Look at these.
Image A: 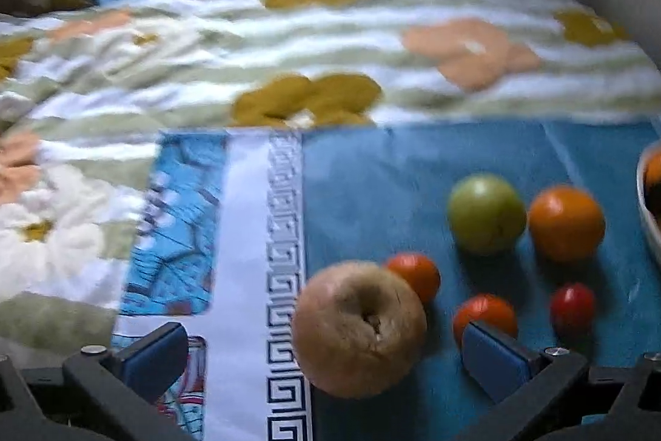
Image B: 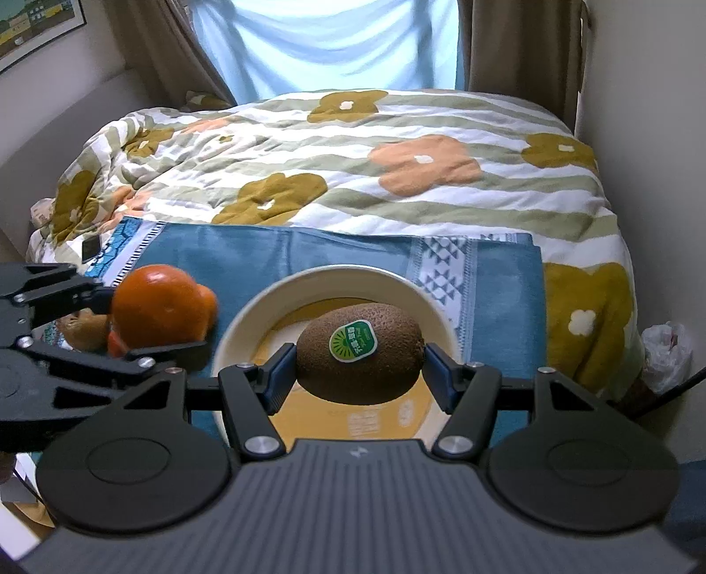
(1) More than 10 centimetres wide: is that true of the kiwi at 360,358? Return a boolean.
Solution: false
